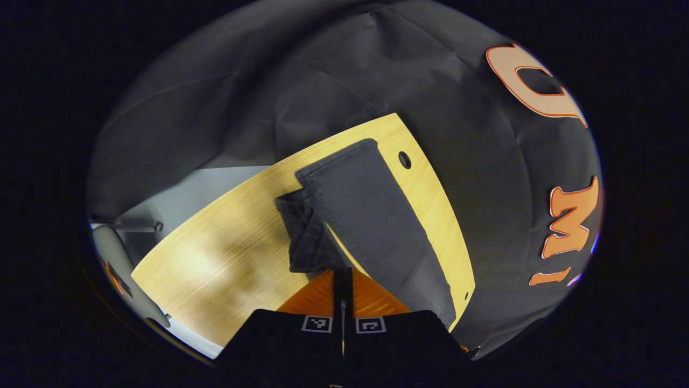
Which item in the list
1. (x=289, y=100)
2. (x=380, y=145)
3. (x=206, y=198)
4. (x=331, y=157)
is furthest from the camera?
(x=206, y=198)

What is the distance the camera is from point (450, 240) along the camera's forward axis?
1.627ft

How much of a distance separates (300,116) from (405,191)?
50.9 cm

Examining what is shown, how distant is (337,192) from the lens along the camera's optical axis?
26.6cm

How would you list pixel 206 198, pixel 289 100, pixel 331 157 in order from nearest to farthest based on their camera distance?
pixel 331 157 → pixel 289 100 → pixel 206 198

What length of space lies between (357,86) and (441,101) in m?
0.280

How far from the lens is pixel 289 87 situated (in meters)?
0.481

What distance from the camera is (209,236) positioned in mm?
147

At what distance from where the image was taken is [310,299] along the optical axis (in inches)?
3.35

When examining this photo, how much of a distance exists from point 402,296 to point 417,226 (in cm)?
18.7

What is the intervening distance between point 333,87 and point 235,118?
414 mm

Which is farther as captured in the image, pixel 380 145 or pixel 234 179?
pixel 234 179

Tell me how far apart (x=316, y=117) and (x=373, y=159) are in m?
0.400

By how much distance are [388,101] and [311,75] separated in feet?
0.939

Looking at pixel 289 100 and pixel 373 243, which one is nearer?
pixel 373 243

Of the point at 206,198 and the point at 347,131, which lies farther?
the point at 206,198

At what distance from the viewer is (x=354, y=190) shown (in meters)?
0.289

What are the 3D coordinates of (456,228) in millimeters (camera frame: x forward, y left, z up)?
(551, -431, -133)

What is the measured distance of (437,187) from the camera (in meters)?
0.522

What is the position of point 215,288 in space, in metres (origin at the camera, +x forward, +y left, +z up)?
(0.132, 0.152, -0.121)

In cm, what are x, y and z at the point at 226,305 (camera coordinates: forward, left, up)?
(13.1, 14.2, -14.8)

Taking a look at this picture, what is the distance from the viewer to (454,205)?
21.92 inches

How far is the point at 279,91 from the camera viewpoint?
1.623 ft
